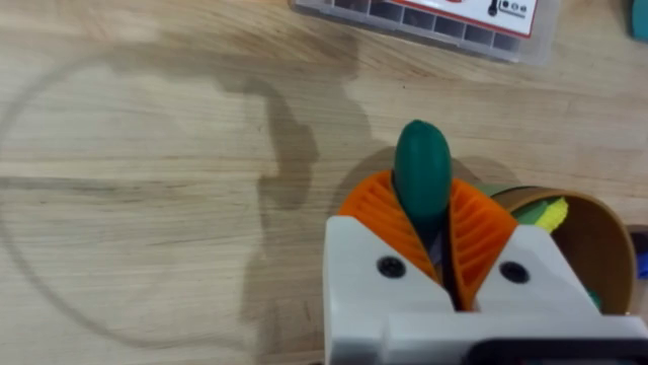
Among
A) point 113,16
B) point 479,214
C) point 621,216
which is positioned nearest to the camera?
point 479,214

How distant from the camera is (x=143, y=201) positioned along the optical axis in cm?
26.0

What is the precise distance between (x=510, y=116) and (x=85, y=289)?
0.363m

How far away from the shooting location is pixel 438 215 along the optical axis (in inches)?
5.84

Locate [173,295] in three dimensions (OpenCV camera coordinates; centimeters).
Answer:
(-10.8, 8.0, 27.1)

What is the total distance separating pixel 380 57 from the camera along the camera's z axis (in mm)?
291

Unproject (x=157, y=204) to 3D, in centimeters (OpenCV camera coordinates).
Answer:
(-11.7, 1.3, 26.3)

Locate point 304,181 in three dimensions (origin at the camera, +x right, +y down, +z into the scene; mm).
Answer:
(-13, -3, 286)

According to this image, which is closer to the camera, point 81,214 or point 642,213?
point 81,214

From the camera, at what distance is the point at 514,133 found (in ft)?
1.073

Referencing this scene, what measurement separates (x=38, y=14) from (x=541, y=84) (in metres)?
0.389

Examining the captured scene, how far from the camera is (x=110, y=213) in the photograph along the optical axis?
10.09 inches

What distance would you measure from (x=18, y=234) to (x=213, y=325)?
0.144 meters

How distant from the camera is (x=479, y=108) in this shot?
316 millimetres

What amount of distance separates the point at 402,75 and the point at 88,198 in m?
0.249

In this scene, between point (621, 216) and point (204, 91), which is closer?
point (204, 91)

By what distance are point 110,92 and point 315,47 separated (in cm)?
14.7

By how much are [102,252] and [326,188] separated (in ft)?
0.546

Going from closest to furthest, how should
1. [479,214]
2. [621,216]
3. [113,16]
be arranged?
[479,214]
[113,16]
[621,216]

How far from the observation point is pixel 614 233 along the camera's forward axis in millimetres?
252

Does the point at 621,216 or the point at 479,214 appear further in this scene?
the point at 621,216

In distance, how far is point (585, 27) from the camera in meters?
0.334

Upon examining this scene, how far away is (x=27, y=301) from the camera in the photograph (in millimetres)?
250
